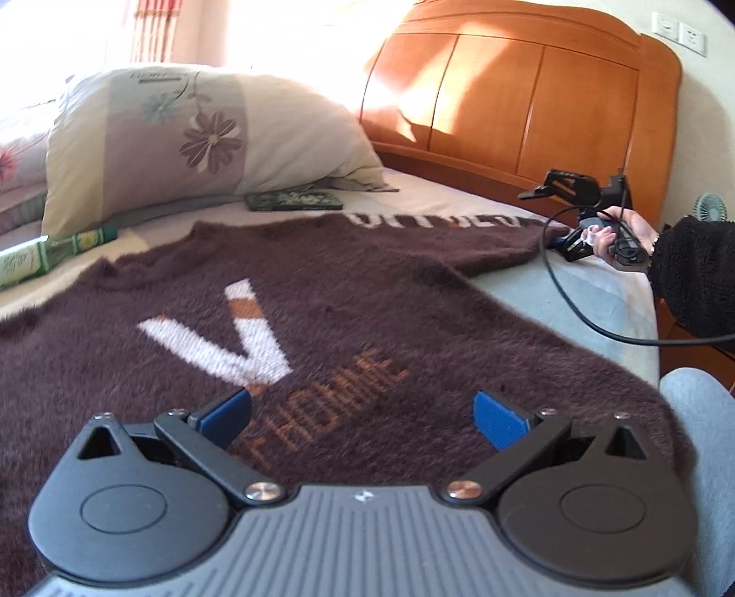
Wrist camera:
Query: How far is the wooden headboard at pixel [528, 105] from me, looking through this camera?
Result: Around 649 mm
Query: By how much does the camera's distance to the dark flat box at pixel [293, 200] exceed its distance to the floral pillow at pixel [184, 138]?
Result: Around 115 mm
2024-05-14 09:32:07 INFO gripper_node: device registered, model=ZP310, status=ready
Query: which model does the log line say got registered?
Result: ZP310
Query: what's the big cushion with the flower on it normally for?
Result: resting your head on in bed
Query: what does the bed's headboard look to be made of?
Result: It looks like orange-brown wood.
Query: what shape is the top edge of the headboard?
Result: It's curved, like a shallow arch.
